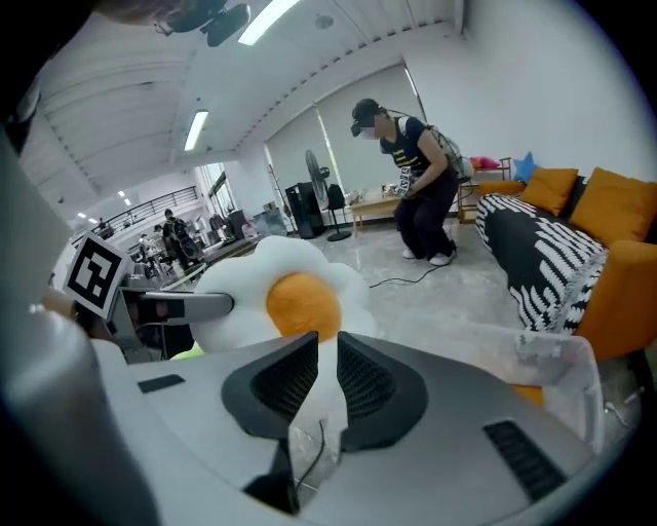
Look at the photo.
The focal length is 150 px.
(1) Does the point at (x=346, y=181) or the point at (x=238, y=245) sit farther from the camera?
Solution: The point at (x=238, y=245).
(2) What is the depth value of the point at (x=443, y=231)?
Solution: 102.7cm.
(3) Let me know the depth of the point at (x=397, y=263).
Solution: 128.4cm.
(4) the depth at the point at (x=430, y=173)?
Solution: 80.7cm.
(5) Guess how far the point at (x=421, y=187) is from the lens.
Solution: 89.3cm.
